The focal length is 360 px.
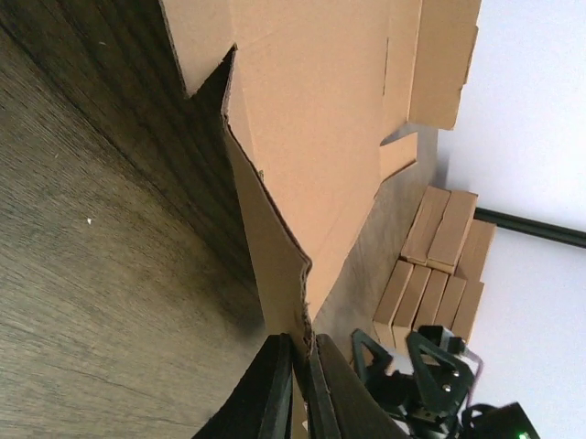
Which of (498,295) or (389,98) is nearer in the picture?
(389,98)

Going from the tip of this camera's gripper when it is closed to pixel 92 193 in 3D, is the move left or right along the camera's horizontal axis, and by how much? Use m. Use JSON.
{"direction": "left", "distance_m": 0.084}

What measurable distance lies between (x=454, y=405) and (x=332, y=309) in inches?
6.54

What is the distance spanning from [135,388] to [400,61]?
15.48 inches

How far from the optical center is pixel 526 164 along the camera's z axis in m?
0.76

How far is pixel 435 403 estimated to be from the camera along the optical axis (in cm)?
35.1

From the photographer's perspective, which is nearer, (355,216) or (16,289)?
(16,289)

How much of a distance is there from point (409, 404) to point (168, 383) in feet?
0.98

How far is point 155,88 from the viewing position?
155 millimetres

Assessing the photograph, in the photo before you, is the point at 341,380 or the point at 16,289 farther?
the point at 16,289

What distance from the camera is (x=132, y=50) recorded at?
0.464 feet

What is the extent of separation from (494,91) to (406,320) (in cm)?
45.6

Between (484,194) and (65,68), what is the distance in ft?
3.16

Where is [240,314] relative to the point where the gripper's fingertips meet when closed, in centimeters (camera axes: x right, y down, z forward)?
(-4.2, 3.3, 17.1)

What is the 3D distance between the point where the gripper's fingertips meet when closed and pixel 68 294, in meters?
0.11

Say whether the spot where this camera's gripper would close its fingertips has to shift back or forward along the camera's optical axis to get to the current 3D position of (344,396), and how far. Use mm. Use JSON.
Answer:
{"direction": "back", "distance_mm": 36}

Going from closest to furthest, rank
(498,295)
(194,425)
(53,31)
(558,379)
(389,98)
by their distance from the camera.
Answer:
(53,31) < (194,425) < (389,98) < (558,379) < (498,295)

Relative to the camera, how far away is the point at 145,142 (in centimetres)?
15.8

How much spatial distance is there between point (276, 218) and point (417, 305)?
66.0cm

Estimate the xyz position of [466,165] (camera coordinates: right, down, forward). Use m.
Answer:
(0.404, -0.135, 0.849)

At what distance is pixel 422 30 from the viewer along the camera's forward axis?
1.317ft

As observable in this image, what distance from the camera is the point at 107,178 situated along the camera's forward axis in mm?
149

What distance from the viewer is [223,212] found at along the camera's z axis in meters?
0.22

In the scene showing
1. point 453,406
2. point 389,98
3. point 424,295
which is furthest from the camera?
point 424,295

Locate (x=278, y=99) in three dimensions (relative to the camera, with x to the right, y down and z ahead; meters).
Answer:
(-0.011, -0.077, 0.224)

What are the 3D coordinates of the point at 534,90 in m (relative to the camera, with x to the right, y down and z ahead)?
(0.414, -0.231, 0.618)

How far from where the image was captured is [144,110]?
0.15 m
